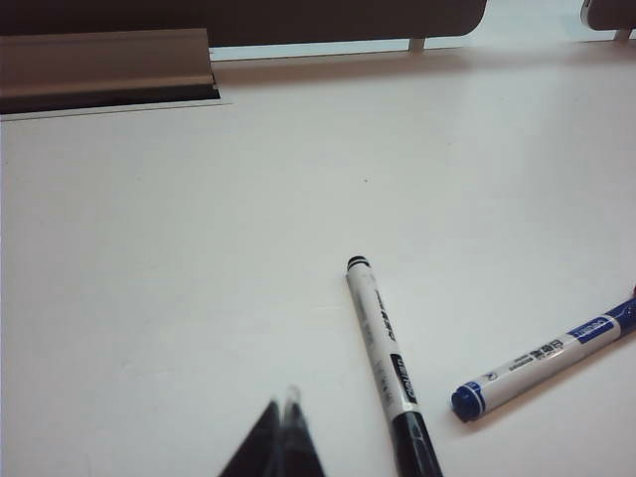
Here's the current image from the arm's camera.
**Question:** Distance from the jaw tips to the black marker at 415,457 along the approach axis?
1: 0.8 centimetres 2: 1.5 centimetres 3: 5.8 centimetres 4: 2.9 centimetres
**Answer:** 3: 5.8 centimetres

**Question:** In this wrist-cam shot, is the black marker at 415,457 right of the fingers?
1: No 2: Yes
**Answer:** 2: Yes

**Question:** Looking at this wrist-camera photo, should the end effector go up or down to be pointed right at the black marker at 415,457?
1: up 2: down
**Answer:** 2: down

